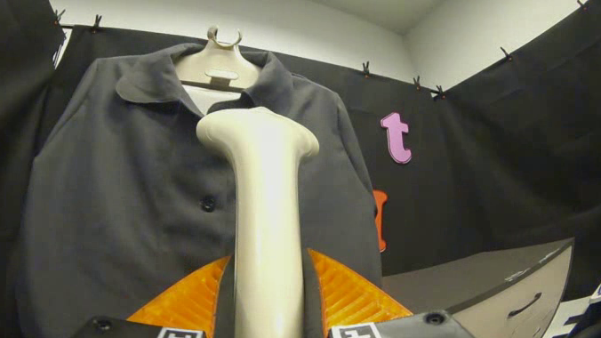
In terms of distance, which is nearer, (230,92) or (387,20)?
(230,92)

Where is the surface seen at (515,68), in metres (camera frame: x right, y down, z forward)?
(1.241, -0.576, 1.219)

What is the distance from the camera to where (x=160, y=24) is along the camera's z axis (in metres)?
1.55

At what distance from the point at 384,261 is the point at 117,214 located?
1.14 m

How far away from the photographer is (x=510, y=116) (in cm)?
125.9

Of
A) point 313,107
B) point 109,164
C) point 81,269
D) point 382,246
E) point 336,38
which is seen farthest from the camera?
point 336,38

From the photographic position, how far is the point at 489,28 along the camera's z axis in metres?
1.75

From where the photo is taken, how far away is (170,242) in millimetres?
280

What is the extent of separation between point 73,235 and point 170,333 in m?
0.25

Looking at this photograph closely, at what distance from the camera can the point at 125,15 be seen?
56.88 inches

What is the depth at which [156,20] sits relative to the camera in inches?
60.59

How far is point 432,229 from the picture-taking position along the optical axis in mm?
1331

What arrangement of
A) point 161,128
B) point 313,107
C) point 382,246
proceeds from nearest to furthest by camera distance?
point 161,128 < point 313,107 < point 382,246

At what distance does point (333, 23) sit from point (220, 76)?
2.33 m

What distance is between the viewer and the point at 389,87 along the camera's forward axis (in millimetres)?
1536

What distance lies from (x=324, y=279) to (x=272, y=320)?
31mm

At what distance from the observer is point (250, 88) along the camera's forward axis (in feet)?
1.22

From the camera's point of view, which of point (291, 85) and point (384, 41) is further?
point (384, 41)

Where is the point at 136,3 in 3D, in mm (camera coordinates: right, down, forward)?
(-1148, -1321, 1496)

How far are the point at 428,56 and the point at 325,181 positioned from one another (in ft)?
8.63

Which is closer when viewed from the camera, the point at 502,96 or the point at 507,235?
the point at 507,235

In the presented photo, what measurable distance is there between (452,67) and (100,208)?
2.65 meters

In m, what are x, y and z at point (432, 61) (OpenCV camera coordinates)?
(1.259, -1.084, 2.341)
